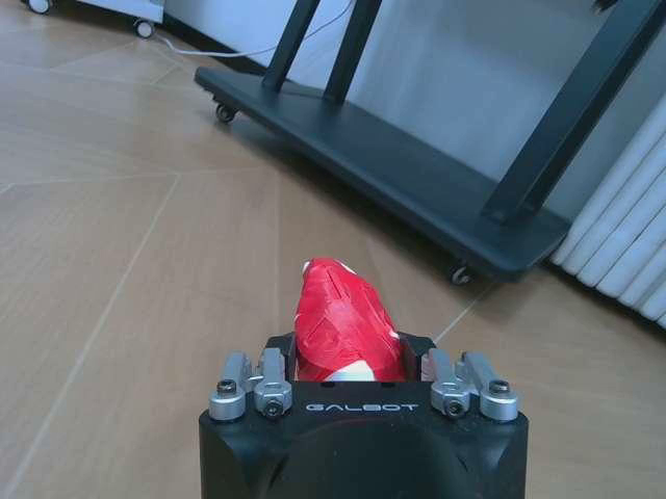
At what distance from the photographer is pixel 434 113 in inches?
38.85

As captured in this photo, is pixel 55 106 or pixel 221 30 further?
pixel 221 30

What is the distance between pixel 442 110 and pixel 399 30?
0.229 meters

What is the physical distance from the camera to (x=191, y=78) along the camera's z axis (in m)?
1.055

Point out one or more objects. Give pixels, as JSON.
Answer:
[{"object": "crumpled red wrapper", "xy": [340, 321]}]

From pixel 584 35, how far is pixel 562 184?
0.286 metres

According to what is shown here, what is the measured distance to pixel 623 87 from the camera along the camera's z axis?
2.510 feet

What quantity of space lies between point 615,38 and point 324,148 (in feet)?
1.347

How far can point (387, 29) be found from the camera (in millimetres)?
1010

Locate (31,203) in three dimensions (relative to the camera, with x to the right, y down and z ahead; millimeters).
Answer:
(-297, -50, 405)

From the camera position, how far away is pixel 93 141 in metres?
0.563

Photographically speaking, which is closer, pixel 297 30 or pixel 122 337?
pixel 122 337

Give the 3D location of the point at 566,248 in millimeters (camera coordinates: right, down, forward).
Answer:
(435, -8, 743)

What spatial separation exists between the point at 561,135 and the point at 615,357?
0.327 meters

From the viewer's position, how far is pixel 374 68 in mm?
1051

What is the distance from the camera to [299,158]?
0.814 meters

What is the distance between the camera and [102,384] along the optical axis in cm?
27.4

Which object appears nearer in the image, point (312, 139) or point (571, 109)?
point (571, 109)
